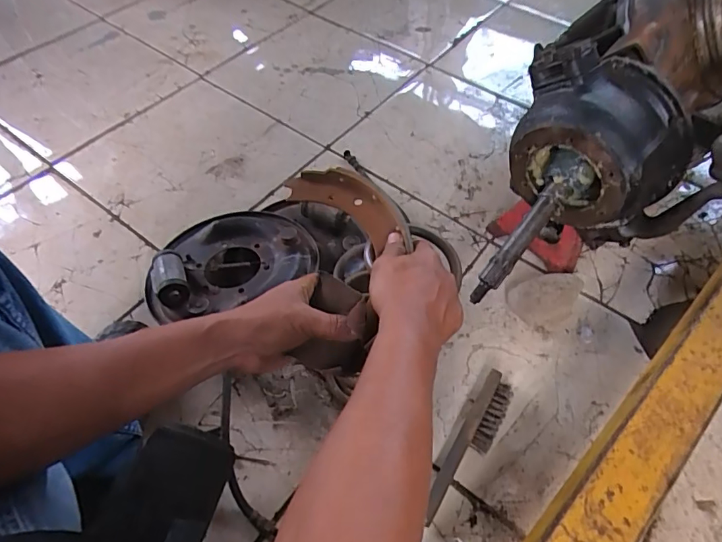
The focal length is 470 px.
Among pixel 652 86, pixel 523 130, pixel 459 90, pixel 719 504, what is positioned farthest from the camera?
pixel 459 90

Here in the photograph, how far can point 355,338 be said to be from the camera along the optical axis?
0.43 metres

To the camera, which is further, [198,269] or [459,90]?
[459,90]

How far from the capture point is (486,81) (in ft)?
3.68

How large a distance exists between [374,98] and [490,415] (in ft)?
2.46

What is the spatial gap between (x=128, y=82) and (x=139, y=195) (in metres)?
0.34

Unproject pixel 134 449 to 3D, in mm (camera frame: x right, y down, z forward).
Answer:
(-294, 231, 605)

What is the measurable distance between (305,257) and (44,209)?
52.6 centimetres

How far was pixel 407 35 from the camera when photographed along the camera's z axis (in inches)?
43.46

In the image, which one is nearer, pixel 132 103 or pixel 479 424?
pixel 479 424

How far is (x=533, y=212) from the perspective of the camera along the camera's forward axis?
0.58m

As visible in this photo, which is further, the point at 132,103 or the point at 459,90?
the point at 459,90

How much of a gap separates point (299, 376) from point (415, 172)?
50.1 cm

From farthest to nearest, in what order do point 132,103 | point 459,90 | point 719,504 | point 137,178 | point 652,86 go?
1. point 459,90
2. point 132,103
3. point 137,178
4. point 719,504
5. point 652,86

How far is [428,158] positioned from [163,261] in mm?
575

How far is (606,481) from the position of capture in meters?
0.51

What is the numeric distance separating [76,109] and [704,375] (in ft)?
3.97

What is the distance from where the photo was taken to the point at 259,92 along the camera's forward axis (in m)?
1.06

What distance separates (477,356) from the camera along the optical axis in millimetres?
763

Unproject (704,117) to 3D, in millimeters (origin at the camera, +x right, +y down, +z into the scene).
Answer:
(583, -261, 793)

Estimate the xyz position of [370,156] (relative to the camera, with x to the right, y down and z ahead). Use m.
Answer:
(0.019, -0.241, 0.990)

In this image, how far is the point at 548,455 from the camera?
0.68 metres

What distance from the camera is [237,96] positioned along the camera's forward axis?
103.8 cm
